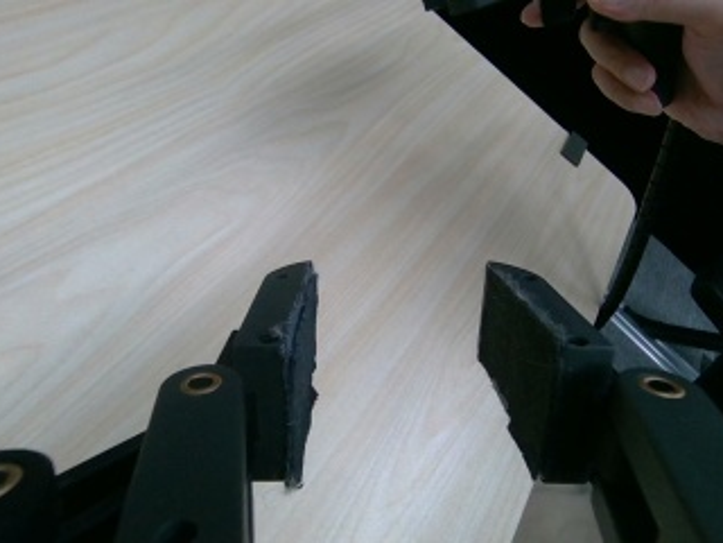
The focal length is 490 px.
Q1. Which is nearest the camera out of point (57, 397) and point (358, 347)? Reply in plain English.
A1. Point (57, 397).

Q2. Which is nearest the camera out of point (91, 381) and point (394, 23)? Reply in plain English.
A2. Point (91, 381).

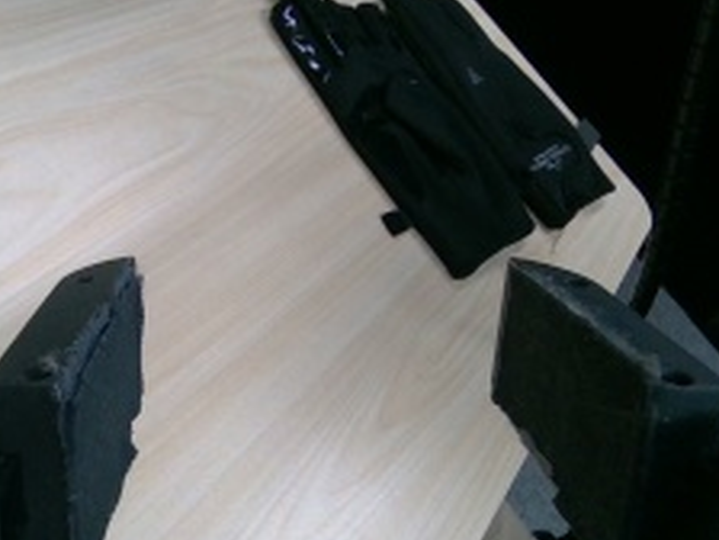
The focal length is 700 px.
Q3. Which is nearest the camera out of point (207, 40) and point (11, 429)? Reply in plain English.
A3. Point (11, 429).

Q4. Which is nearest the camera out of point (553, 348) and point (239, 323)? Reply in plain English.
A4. Point (553, 348).

